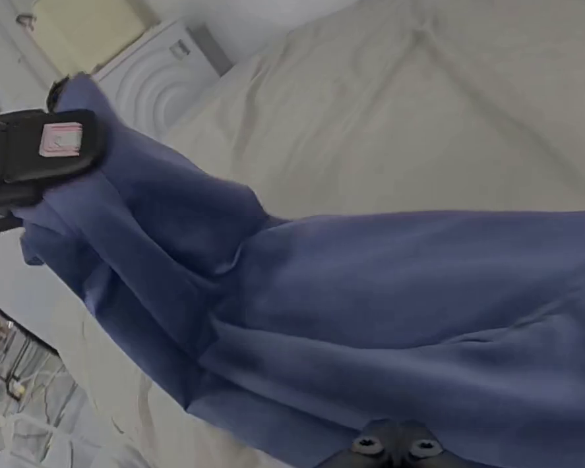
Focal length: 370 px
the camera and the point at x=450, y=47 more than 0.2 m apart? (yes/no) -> Yes
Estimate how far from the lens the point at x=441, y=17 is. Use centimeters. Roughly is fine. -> 48 cm
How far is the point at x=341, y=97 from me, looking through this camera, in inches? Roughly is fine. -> 17 in
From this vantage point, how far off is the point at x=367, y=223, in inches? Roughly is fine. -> 8 in
